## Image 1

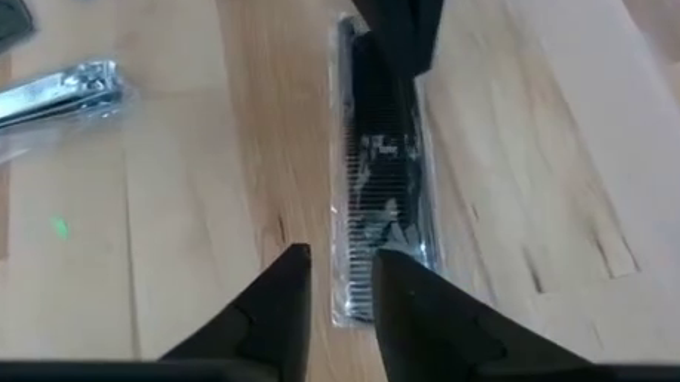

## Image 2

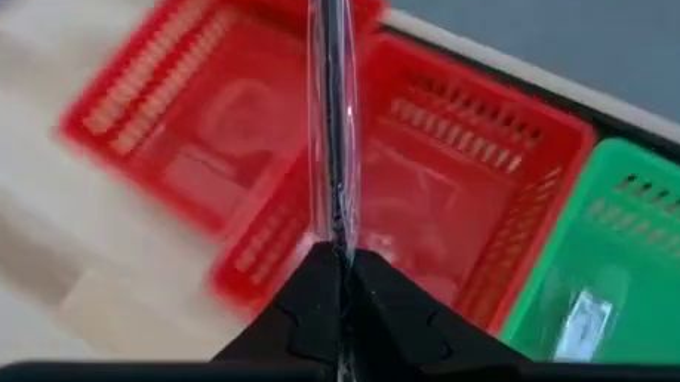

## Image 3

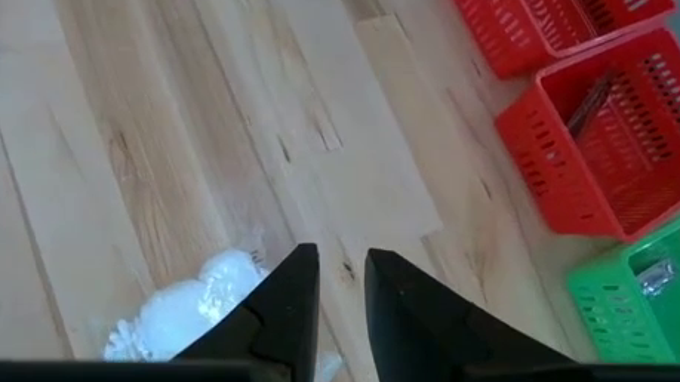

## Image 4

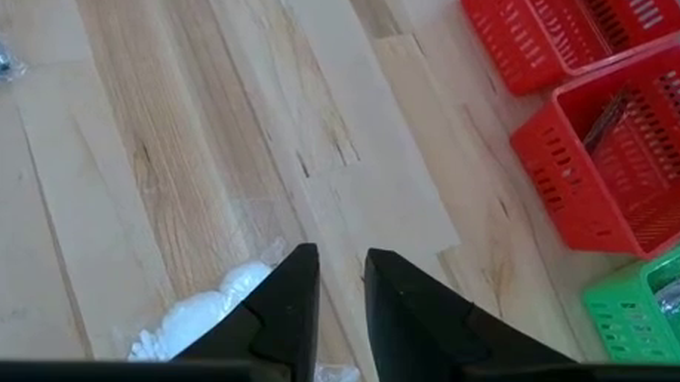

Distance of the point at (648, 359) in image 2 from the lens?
23.9 cm
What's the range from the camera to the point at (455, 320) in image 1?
7.2 cm
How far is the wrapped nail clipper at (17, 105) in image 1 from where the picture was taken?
17.3 cm
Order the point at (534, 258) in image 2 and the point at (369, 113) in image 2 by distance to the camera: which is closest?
the point at (534, 258) in image 2
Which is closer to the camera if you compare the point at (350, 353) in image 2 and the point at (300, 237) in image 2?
the point at (350, 353) in image 2
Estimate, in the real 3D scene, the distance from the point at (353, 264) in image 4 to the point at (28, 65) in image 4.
20.8 cm
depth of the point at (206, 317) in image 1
16.1 cm
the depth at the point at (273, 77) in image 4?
29.7 cm
